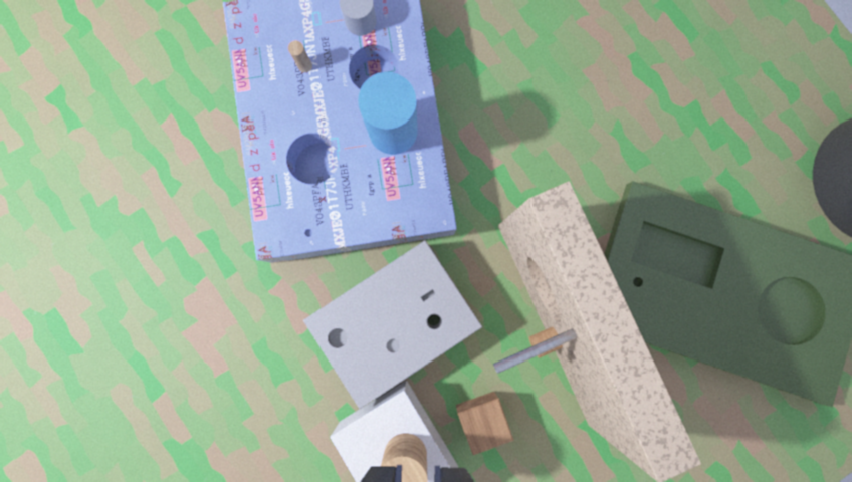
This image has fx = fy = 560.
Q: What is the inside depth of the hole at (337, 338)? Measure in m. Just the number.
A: 0.010
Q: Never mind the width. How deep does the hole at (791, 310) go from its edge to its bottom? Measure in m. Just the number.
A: 0.008
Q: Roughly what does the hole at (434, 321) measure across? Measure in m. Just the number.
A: 0.012
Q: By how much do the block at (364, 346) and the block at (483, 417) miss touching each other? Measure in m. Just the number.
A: 0.045
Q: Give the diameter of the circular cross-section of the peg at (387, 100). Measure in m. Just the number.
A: 0.038
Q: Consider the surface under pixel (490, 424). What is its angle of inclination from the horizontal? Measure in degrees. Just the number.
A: 0
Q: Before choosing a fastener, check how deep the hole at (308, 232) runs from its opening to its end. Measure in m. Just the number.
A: 0.004
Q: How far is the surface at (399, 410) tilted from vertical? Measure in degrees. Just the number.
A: 90
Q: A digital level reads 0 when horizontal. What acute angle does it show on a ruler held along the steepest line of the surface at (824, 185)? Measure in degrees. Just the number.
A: 90
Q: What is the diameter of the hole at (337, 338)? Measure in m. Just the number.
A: 0.015
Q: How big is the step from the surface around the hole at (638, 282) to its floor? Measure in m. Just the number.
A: 0.011
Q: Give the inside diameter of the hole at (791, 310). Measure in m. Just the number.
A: 0.054
